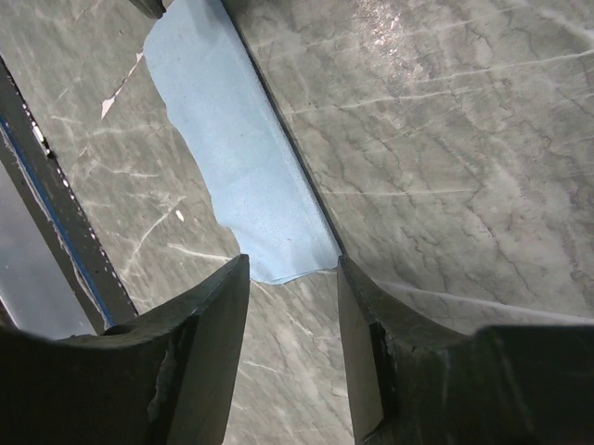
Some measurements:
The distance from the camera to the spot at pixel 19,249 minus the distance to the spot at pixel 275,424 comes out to twenty-two centimetres.
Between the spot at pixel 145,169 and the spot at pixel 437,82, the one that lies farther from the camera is the spot at pixel 145,169.
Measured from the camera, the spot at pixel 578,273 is eleven centimetres away.
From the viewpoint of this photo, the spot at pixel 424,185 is thirteen centimetres away.
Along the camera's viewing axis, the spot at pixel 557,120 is ten centimetres out.
